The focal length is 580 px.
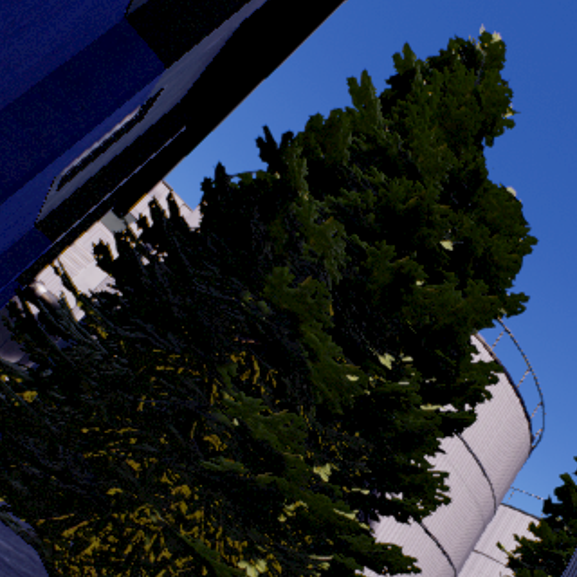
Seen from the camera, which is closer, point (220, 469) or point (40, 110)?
point (40, 110)

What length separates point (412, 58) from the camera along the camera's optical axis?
12649 millimetres

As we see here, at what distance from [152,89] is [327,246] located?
10.8 ft

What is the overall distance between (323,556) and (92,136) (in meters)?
7.34

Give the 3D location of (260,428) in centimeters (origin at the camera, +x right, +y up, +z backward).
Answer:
(-32, -179, -729)

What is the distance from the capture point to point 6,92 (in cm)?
545

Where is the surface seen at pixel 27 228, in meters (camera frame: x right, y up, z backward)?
(-5.57, 1.12, -14.59)

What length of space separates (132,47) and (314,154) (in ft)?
19.8

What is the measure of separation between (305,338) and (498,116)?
266 inches

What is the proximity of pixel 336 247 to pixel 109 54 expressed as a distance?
12.8 feet

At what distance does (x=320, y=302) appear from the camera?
8412mm

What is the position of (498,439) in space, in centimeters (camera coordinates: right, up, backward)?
(757, -537, -1924)

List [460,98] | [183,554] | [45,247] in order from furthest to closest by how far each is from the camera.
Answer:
[45,247] → [460,98] → [183,554]

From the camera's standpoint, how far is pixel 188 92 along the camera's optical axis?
16.5 metres

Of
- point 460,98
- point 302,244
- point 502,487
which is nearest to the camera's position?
point 302,244

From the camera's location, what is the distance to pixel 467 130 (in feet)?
38.8

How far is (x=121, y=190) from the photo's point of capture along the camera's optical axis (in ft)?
81.6

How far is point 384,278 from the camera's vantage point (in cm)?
966

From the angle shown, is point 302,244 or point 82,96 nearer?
point 82,96

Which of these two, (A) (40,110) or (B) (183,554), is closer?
(A) (40,110)

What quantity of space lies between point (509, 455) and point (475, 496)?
2363mm

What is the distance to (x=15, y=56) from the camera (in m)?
4.92

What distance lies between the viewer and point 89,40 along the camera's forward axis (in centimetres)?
601
